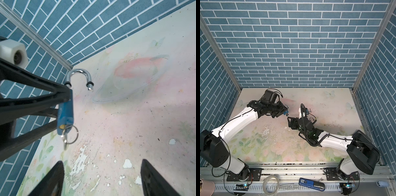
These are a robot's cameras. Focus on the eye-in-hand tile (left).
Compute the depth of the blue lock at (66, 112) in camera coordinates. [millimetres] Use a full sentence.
Along the camera's viewing axis, the blue lock at (66, 112) is 111 mm out.
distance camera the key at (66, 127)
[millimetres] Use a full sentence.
In this image, the depth of the key at (66, 127) is roughly 112 mm.
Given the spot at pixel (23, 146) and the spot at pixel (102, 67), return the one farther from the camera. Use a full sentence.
Depth comparison of the spot at pixel (23, 146) and the spot at pixel (102, 67): the farther is the spot at pixel (102, 67).
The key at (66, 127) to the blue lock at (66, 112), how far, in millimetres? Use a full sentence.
The distance of the key at (66, 127) from the blue lock at (66, 112) is about 15 mm.
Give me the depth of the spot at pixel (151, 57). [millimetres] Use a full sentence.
From the lens, the spot at pixel (151, 57) is about 339 mm away.
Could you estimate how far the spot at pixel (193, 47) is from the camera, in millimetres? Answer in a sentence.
The distance between the camera and the spot at pixel (193, 47) comes out to 269 mm.
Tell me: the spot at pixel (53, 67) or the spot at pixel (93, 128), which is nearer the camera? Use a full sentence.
Of the spot at pixel (53, 67) and the spot at pixel (93, 128), the shallower in depth is the spot at pixel (93, 128).
